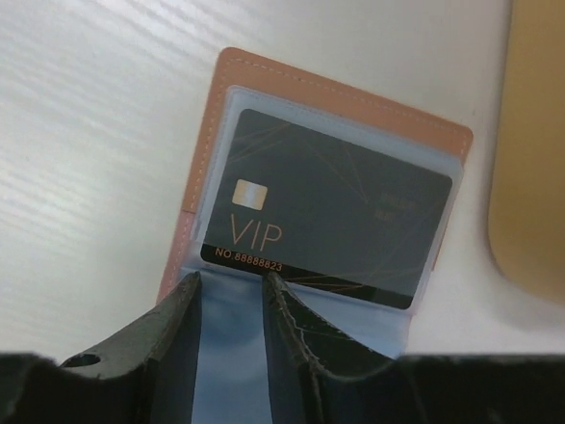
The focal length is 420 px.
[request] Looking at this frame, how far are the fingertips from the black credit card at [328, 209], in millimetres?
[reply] Around 44 mm
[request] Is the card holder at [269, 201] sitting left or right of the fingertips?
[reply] Right
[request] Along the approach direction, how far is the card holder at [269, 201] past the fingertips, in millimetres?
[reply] Around 20 mm
